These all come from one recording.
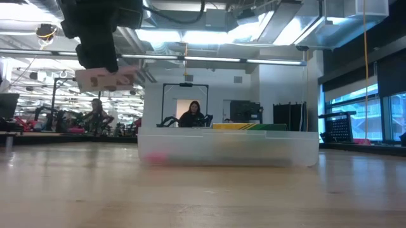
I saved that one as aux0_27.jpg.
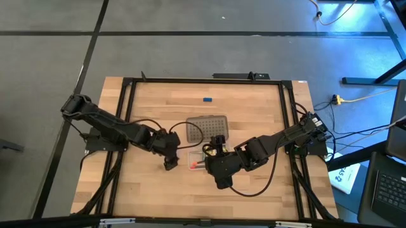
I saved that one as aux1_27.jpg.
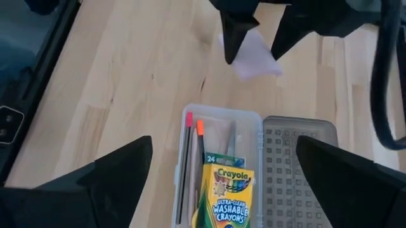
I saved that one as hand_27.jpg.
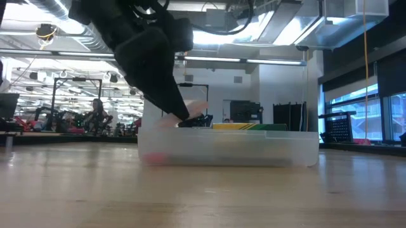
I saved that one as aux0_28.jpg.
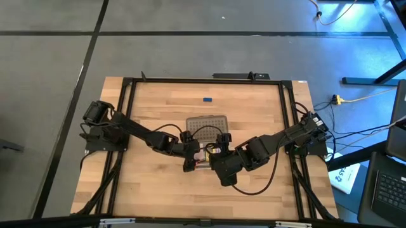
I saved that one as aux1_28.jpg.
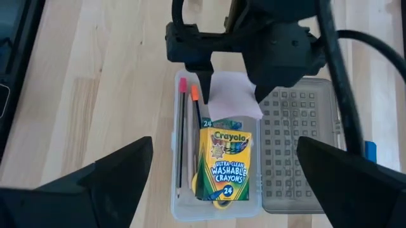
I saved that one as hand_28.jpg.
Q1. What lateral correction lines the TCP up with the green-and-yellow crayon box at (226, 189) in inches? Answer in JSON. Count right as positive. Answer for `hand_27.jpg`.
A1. {"right_in": 0.7}

